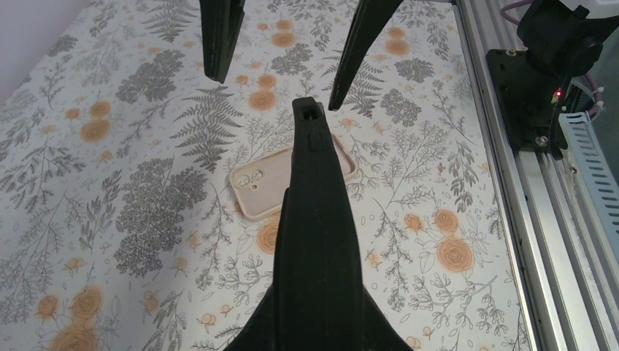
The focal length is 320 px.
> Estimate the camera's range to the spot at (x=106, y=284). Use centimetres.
I'd say 33.4 centimetres.
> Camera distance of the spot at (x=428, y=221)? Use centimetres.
Estimated at 37.2 centimetres.
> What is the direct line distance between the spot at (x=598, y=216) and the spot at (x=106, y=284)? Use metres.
roughly 0.563 metres
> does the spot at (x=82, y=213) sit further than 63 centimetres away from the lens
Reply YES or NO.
NO.
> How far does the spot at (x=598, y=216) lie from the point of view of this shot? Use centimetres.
Its depth is about 37.0 centimetres.
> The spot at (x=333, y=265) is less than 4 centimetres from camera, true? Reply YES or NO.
NO.
